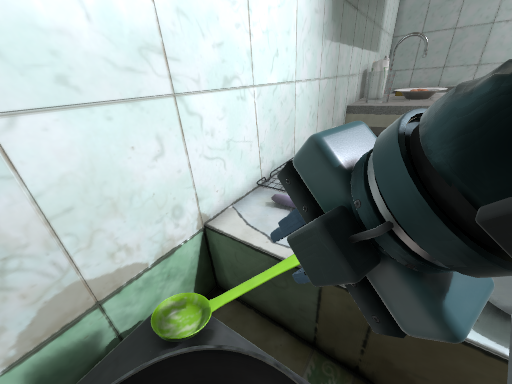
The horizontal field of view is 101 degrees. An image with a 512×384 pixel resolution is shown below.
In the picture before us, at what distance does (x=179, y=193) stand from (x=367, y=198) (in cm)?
33.4

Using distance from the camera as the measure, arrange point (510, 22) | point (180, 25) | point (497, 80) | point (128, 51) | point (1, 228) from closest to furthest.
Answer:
point (497, 80) → point (1, 228) → point (128, 51) → point (180, 25) → point (510, 22)

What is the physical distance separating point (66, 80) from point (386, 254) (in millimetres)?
320

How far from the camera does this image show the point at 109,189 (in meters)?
0.279

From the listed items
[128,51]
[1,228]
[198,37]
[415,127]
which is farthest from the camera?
[198,37]

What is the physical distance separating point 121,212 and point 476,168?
1.137ft

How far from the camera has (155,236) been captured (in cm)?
35.0

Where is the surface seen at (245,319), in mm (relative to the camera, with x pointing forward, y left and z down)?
(444, 22, 266)

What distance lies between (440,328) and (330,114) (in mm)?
962

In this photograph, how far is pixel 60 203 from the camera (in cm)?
24.1

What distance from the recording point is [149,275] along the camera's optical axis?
1.173 feet

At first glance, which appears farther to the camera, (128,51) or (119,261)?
(119,261)

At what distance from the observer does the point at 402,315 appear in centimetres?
10.1

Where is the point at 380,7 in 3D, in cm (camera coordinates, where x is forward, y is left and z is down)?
(123.1, -72.0, -106.6)

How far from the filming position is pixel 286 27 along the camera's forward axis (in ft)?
1.707

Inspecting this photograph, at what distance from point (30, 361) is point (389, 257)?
39.8cm

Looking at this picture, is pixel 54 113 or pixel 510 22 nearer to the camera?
pixel 54 113

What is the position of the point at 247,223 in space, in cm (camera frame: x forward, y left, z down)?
(42.9, 1.7, 6.3)

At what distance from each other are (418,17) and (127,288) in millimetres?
2493

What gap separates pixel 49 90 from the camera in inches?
8.42

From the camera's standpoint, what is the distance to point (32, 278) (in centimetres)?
23.5

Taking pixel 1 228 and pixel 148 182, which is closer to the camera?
pixel 1 228

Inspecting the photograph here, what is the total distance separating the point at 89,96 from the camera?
241 mm
